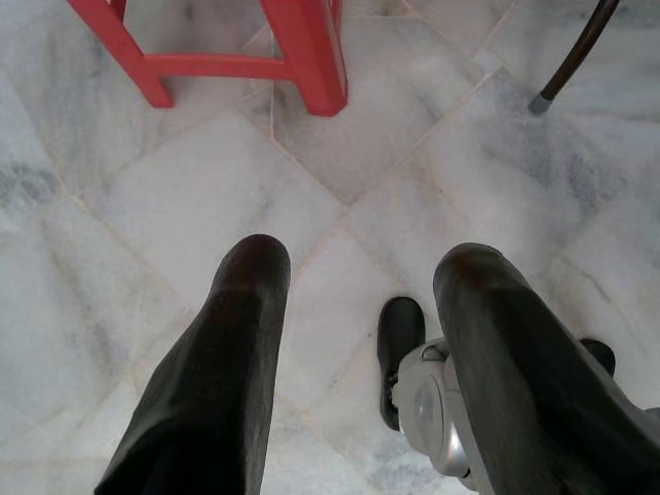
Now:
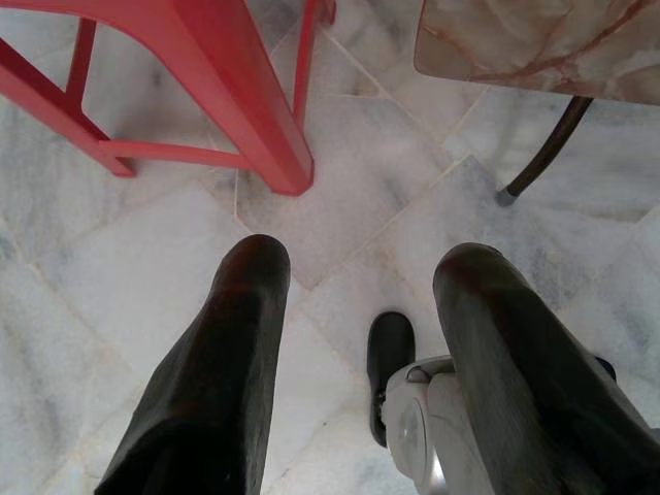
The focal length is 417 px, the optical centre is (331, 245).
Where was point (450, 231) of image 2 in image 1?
[484, 142]
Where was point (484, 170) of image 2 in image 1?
[515, 81]
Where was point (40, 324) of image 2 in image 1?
[87, 253]
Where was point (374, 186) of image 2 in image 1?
[408, 102]
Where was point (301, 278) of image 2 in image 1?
[340, 195]
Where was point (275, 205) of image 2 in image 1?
[311, 126]
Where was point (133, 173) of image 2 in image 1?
[171, 103]
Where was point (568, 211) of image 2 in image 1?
[602, 117]
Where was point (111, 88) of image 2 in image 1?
[145, 23]
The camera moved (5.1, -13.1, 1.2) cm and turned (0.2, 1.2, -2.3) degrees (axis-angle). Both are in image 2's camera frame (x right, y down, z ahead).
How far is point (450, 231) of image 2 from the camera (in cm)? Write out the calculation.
Same point in image 1: (484, 142)
Lens distortion: small
With the camera's turn undone = (484, 142) rotated by (-0.2, -1.2, 2.3) degrees = (478, 150)
Shift in y = 150 - 231 = -81 px
Pixels from centre = 150 - 245 = -95 px
Depth = (focal length * move down - pixels from centre * move ahead) / shift = (417 * (-13.1) - (-95) * 1.2) / (-81) = (-5462.7 - (-114)) / (-81) = -5348.7 / (-81) = 66.0 cm
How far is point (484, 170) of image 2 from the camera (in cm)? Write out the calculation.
Same point in image 1: (515, 81)
Lens distortion: small
With the camera's turn undone = (515, 81) rotated by (-0.2, -1.2, 2.3) degrees = (511, 91)
Shift in y = 91 - 170 = -79 px
Pixels from centre = 91 - 245 = -154 px
Depth = (focal length * move down - pixels from centre * move ahead) / shift = (417 * (-13.1) - (-154) * 1.2) / (-79) = (-5462.7 - (-184.8)) / (-79) = -5277.9 / (-79) = 66.8 cm
